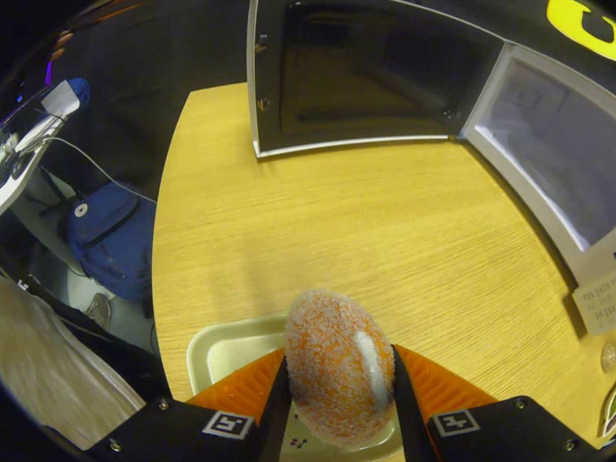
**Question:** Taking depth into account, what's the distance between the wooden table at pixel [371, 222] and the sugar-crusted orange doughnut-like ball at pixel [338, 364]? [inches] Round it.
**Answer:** 8 inches.

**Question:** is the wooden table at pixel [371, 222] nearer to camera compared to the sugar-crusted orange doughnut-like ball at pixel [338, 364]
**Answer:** No.

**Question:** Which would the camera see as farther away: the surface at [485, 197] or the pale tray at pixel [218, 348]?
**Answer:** The surface at [485, 197].

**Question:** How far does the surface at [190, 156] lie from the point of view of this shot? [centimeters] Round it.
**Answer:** 33 centimeters.

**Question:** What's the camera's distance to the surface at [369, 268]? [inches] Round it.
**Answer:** 9 inches.

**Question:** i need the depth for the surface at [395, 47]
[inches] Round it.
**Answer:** 9 inches.

